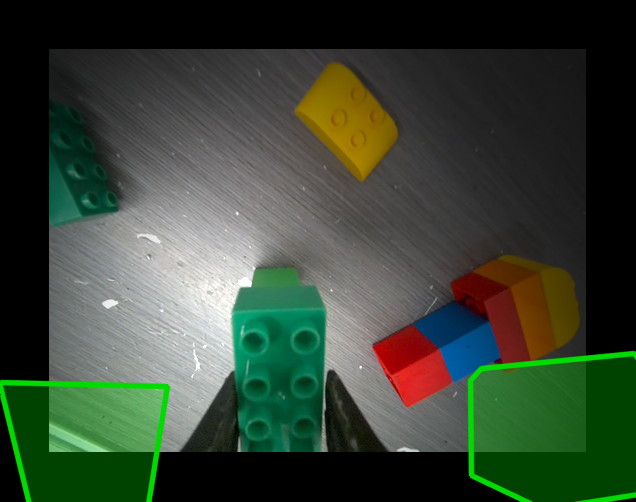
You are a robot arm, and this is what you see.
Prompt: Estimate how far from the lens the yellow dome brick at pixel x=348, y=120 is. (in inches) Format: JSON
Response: {"value_in": 5.4}

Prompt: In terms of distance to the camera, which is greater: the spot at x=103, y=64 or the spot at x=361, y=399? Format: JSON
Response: {"value": "spot at x=361, y=399"}

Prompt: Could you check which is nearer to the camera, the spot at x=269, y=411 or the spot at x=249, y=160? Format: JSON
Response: {"value": "spot at x=269, y=411"}

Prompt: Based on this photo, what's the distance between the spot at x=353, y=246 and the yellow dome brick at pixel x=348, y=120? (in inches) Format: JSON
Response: {"value_in": 3.1}

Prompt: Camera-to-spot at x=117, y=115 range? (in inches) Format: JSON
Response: {"value_in": 5.1}

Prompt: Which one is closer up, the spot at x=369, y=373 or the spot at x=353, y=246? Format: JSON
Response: {"value": "spot at x=353, y=246"}

